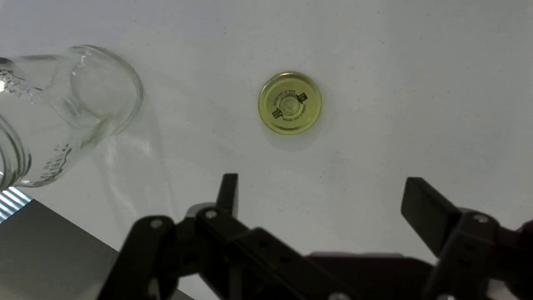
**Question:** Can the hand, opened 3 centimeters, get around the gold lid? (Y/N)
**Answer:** N

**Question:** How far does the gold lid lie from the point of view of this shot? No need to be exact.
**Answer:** roughly 31 centimeters

